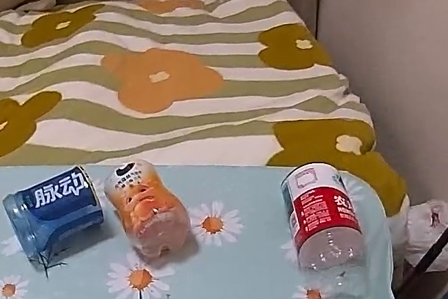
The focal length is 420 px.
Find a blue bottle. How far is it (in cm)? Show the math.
Location: (55, 208)
Edge pixels: (15, 232), (97, 197)
Apparent size = √((97 - 15)² + (232 - 197)²) = 89 px
True size ≈ 8.4 cm
Distance from the camera = focal length × true size / apparent size = 420 × 8.4 / 89 = 39.6 cm
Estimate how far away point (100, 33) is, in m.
1.078
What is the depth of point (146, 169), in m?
0.414
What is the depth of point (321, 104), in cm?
82.1
